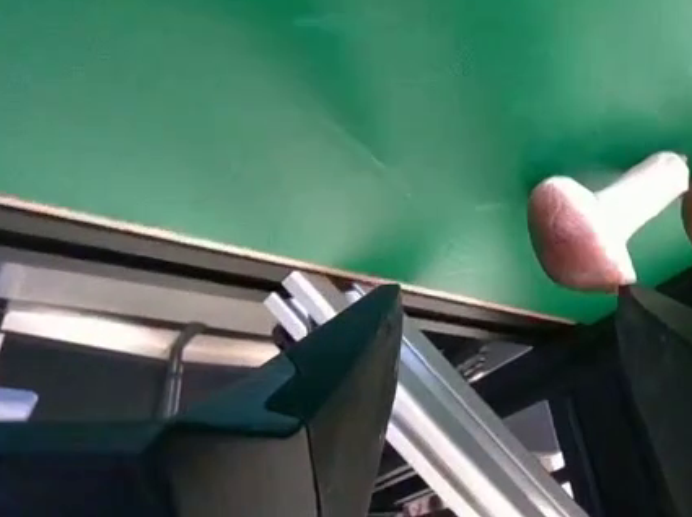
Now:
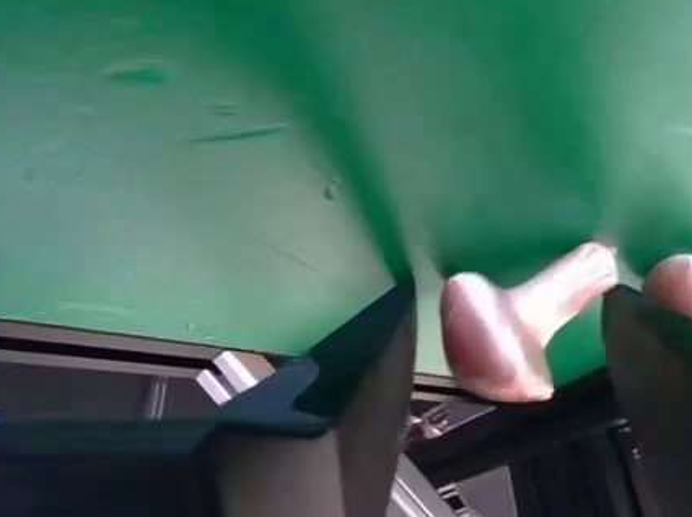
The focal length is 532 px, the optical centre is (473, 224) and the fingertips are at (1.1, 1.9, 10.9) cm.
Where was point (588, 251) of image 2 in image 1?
[666, 158]
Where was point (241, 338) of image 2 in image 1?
[316, 253]
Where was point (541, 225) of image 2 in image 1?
[606, 133]
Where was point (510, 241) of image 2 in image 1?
[578, 152]
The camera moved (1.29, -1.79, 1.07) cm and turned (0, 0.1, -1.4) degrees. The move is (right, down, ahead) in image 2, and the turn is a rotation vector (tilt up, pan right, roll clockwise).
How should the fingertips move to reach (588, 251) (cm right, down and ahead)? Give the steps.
In image 1: (666, 158)
Lens distortion: small
Without the rotation = (666, 158) rotated by (0, -0.1, 1.4) degrees = (667, 163)
Disparity in y = 163 - 251 = -88 px
Pixels from centre = 163 - 224 = -61 px
Depth = (focal length · move down - pixels from centre · move ahead) / disparity = (532 · (-1.79) - (-61) · 1.07) / (-88) = (-952.28 - (-65.27)) / (-88) = -887.01 / (-88) = 10.1 cm
Right of the camera = (x - centre x) · depth / focal length = (588 - 473) · 10.1 / 532 = 2.2 cm
Down from the camera = (y - centre y) · depth / focal length = (251 - 224) · 10.1 / 532 = 0.5 cm
From the fingertips = (right, down, depth) - fingertips = (2.2, 0.5, 10.1) - (1.1, 1.9, 10.9) = (1.1, -1.4, -0.8) cm
Would the fingertips close on that exact spot? maybe
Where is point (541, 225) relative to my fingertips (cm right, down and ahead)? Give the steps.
In image 1: (606, 133)
Lens distortion: small
Without the rotation = (606, 133) rotated by (0, -0.1, 1.4) degrees = (607, 136)
Disparity in y = 136 - 225 = -89 px
Pixels from centre = 136 - 224 = -88 px
Depth = (focal length · move down - pixels from centre · move ahead) / disparity = (532 · (-1.79) - (-88) · 1.07) / (-89) = (-952.28 - (-94.16)) / (-89) = -858.12 / (-89) = 9.6 cm
Right of the camera = (x - centre x) · depth / focal length = (541 - 473) · 9.6 / 532 = 1.2 cm
Down from the camera = (y - centre y) · depth / focal length = (225 - 224) · 9.6 / 532 = 0.0 cm
From the fingertips = (right, down, depth) - fingertips = (1.2, 0.0, 9.6) - (1.1, 1.9, 10.9) = (0.1, -1.9, -1.3) cm
Would the fingertips close on that exact spot? no
